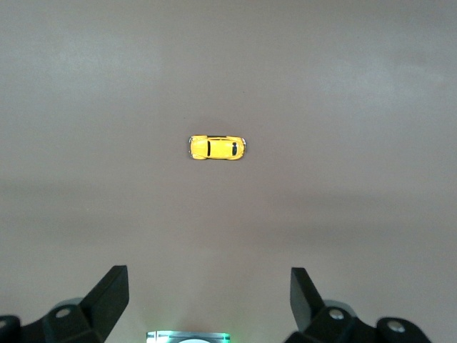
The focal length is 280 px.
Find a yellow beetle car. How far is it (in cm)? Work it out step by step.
Location: (205, 146)
Opposite edges: (190, 147), (245, 147)
Span in the image = 245 - 190 = 55 px
True span ≈ 11.0 cm
Depth = focal length * true span / span in the image = 280 * 11.0 / 55 = 56.0 cm
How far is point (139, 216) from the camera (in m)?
0.590
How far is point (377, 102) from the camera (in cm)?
56.0
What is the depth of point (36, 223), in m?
0.584
